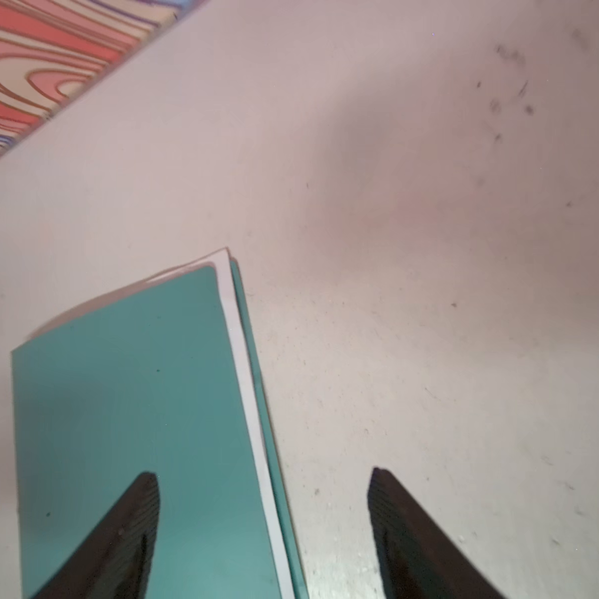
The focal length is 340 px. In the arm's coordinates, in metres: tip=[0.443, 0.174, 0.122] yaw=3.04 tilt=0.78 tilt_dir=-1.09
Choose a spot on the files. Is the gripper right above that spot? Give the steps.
Files: pixel (248, 415)
Spot straight below the gripper: (347, 424)
Offset right in the picture ≈ -0.063 m
Offset up in the picture ≈ 0.001 m
Picture right, in the arm's axes = (cos(yaw), sin(yaw)) = (cos(3.04), sin(3.04)) = (-0.995, 0.101)
Picture up, in the arm's axes = (-sin(yaw), cos(yaw)) = (-0.101, -0.995)
Move = offset right · picture right + offset up · picture up = -0.063 · (-0.995, 0.101) + 0.001 · (-0.101, -0.995) = (0.063, -0.007) m
Target = tip + move = (0.443, 0.174) + (0.063, -0.007) = (0.506, 0.167) m
Distance to move = √(0.063² + (-0.007)²) = 0.063 m
Lined up (within 0.02 m)? 0.063 ≥ 0.02, so no
